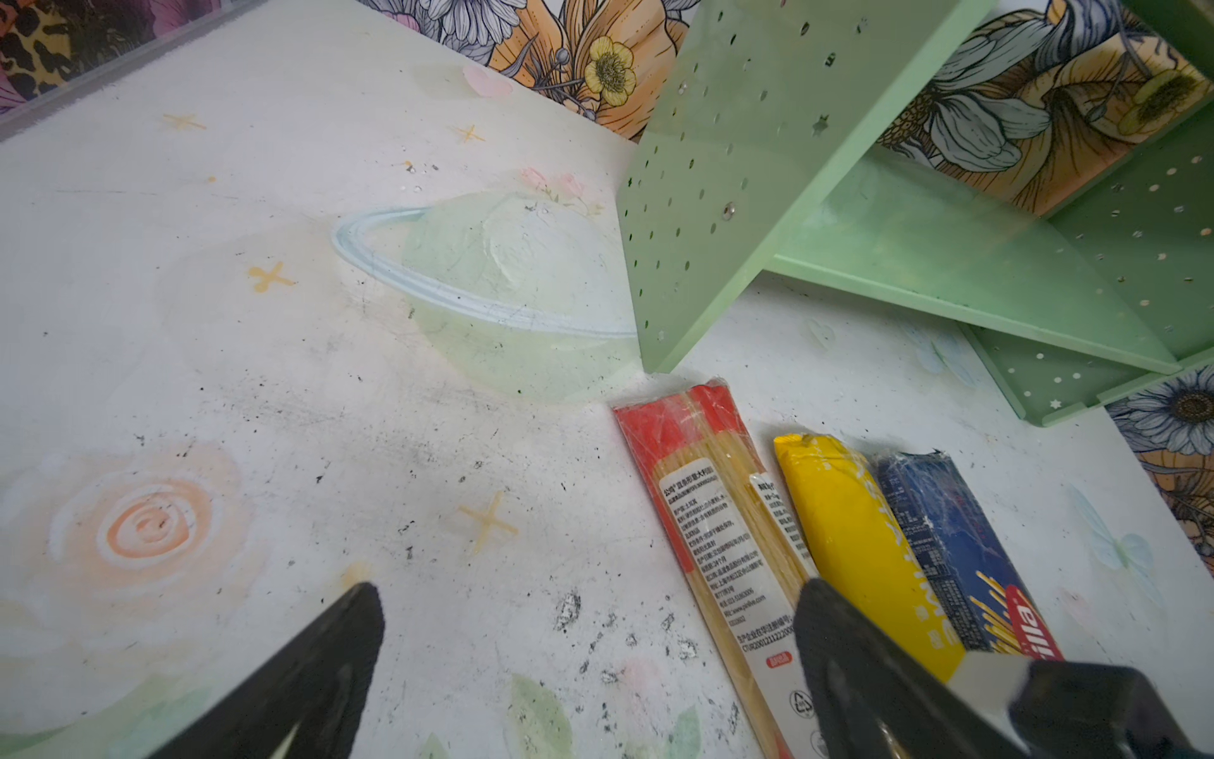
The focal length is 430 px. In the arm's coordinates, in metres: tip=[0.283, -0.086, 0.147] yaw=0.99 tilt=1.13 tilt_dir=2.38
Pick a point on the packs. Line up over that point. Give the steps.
Packs: pixel (736, 551)
Where the gripper would land: (480, 659)
Error right in the picture ≈ 0.134 m
Error up in the picture ≈ 0.050 m
Picture right, in the arm's axes = (cos(yaw), sin(yaw)) = (cos(0.99), sin(0.99)) = (0.549, 0.836)
Picture up, in the arm's axes = (-sin(yaw), cos(yaw)) = (-0.836, 0.549)
Move = error right · picture right + error up · picture up = 0.134 · (0.549, 0.836) + 0.050 · (-0.836, 0.549) = (0.032, 0.139) m
New position = tip + move = (0.283, -0.086) + (0.032, 0.139) = (0.315, 0.053) m
Length of the move = √(0.032² + 0.139²) = 0.143 m
Already lined up (within 0.02 m)? 0.143 ≥ 0.02, so no
